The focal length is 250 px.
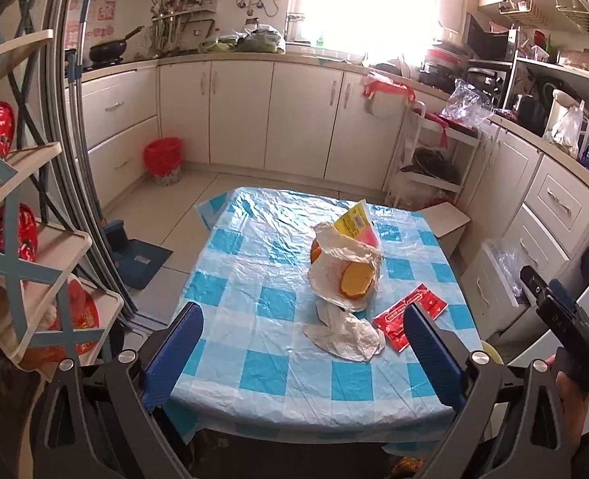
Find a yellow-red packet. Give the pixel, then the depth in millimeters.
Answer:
(354, 222), 450 millimeters

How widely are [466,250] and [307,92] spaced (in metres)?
1.144

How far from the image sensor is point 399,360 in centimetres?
29.9

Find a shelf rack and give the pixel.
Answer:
(52,253)

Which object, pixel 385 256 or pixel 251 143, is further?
pixel 251 143

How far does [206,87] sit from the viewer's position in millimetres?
1171

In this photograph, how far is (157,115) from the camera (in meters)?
1.278

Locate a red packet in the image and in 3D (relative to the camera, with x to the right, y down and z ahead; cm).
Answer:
(397,316), at (16.2, 12.2, 35.8)

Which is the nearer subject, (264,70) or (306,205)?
(306,205)

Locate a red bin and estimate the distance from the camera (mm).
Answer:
(164,164), 1268 mm

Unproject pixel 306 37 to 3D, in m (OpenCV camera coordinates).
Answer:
(0.077, -1.466, 1.369)

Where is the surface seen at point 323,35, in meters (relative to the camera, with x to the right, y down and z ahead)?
(0.189, -1.432, 1.312)

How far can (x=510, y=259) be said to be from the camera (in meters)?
0.647

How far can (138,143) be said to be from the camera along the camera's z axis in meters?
1.174

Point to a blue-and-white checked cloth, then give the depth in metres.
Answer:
(263, 307), 0.354 metres

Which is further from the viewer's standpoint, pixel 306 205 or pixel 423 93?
pixel 423 93

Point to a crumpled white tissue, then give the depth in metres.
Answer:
(346, 334), 0.322 metres

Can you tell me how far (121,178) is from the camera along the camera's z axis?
1.122 meters

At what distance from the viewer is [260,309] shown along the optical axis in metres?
0.351

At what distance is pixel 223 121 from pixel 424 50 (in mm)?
1363

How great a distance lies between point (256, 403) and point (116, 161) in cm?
134.8

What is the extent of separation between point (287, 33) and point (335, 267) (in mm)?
1831

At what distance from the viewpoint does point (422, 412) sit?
233 millimetres
